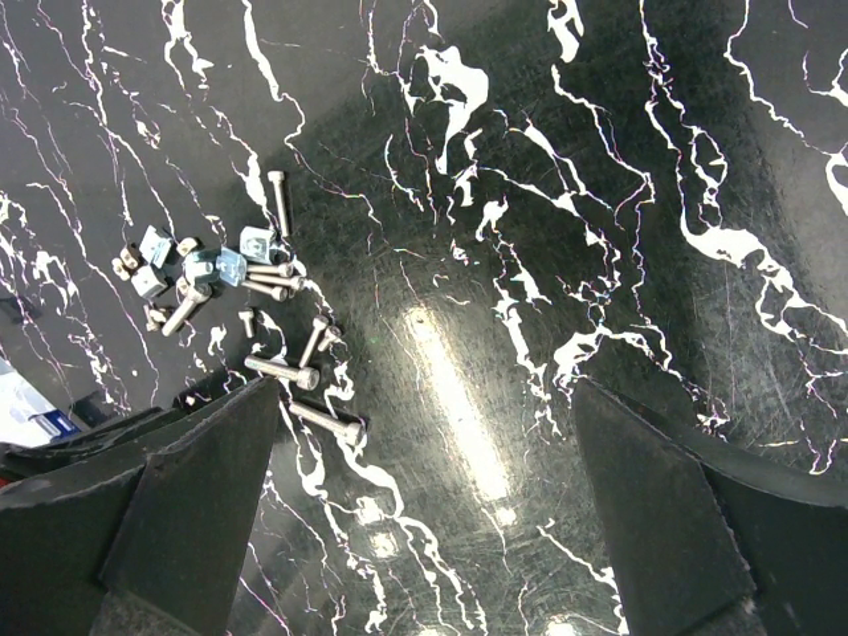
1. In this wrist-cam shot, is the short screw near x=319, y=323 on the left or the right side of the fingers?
left
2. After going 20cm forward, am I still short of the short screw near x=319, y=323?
no
